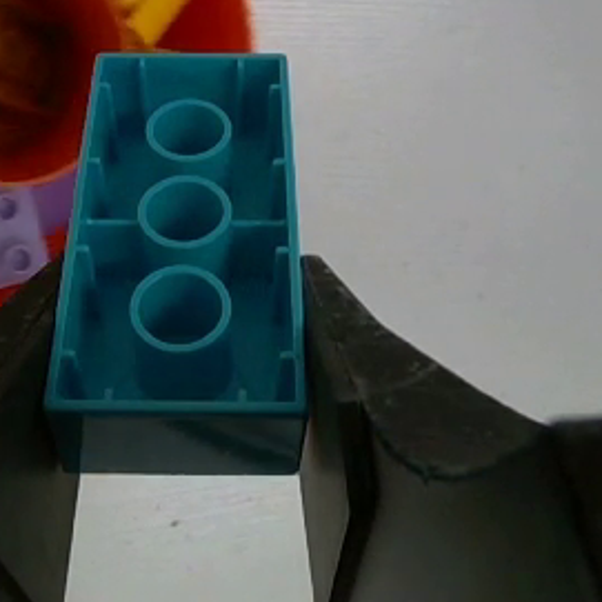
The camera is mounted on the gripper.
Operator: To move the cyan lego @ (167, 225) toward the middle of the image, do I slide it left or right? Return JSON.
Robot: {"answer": "right"}
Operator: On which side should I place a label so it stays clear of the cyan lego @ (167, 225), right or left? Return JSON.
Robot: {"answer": "right"}
